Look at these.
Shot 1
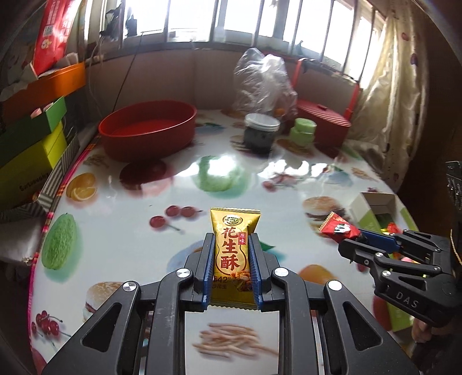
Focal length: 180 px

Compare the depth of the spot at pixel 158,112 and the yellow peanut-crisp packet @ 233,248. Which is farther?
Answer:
the spot at pixel 158,112
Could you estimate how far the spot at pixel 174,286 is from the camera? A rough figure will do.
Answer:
67 mm
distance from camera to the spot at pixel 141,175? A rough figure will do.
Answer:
261 mm
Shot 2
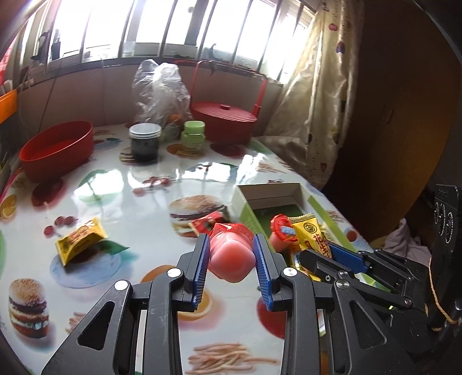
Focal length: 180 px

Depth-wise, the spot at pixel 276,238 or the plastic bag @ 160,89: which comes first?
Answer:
the spot at pixel 276,238
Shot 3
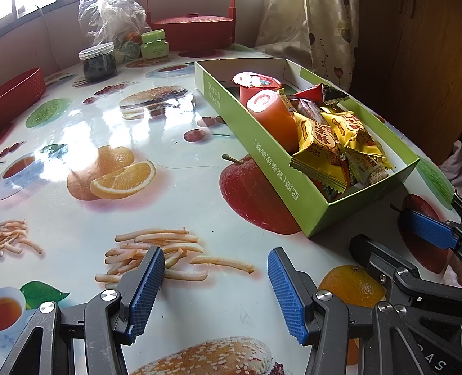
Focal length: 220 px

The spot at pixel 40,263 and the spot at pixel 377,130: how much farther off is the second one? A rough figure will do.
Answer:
96 mm
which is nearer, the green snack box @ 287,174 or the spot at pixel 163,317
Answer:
the spot at pixel 163,317
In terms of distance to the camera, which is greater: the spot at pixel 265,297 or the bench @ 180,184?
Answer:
the bench @ 180,184
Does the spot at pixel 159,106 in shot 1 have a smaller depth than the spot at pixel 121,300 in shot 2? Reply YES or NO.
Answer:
NO
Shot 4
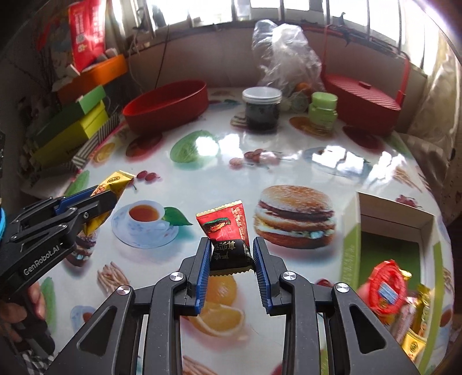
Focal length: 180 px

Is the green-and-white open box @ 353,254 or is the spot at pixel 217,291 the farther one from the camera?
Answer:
the spot at pixel 217,291
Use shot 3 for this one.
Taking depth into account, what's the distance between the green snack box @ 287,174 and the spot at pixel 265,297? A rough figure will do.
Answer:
78 mm
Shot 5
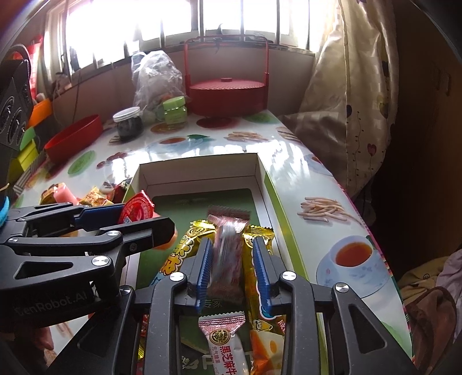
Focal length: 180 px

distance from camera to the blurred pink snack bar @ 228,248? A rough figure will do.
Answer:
117 mm
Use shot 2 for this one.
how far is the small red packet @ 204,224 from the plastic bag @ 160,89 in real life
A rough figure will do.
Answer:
343 mm
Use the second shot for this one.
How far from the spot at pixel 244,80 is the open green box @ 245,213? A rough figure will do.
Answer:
615 mm
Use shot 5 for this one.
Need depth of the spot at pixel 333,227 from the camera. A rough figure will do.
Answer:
164 mm
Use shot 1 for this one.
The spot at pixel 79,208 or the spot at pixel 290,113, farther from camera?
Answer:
the spot at pixel 290,113
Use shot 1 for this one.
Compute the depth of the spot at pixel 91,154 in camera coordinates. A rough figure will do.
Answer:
290 mm
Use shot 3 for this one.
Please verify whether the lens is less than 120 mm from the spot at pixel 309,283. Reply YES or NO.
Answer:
YES
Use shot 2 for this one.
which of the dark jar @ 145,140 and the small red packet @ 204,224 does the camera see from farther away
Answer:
the dark jar
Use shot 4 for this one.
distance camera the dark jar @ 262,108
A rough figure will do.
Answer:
279 mm
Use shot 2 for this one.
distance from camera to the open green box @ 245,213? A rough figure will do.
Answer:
255 mm
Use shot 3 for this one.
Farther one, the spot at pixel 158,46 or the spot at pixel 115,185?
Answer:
the spot at pixel 158,46
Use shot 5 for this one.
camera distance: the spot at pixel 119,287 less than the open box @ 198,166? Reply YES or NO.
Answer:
YES
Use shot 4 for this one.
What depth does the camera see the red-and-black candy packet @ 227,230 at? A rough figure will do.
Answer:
119 mm
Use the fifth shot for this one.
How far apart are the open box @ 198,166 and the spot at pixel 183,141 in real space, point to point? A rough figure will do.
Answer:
130 mm
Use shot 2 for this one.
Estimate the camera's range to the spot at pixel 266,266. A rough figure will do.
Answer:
84 mm
